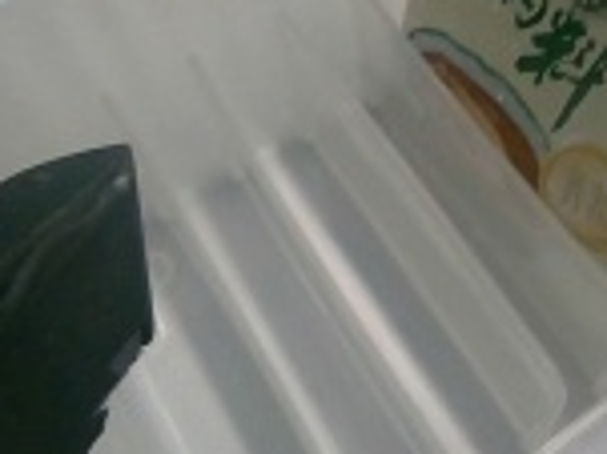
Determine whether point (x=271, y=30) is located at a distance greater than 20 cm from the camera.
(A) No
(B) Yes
B
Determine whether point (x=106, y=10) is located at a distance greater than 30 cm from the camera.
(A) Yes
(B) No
B
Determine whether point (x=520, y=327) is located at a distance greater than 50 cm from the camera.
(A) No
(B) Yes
A
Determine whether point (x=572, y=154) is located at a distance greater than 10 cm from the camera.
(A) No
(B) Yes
B
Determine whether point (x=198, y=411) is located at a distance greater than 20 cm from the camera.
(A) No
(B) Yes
B
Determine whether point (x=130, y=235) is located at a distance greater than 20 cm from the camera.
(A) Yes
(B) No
B
